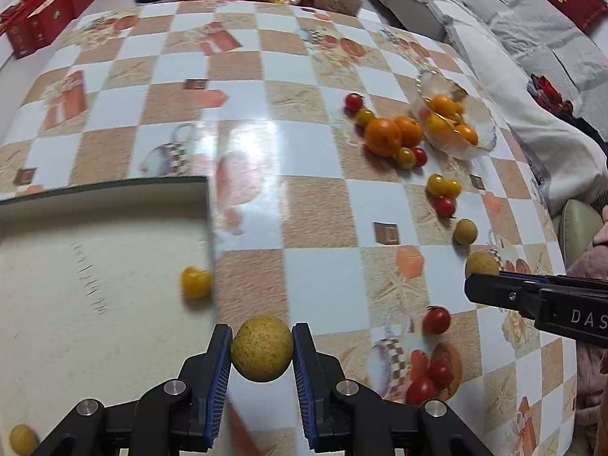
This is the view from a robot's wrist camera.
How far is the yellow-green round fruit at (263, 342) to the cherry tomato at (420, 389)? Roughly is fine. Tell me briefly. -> Estimated: 0.16m.
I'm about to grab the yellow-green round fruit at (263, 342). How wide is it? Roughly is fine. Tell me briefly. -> It's about 0.02m across.
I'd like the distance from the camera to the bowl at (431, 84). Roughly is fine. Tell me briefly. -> Looks like 0.28m.
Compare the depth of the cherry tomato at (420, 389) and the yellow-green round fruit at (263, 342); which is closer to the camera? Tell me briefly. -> I'd say the yellow-green round fruit.
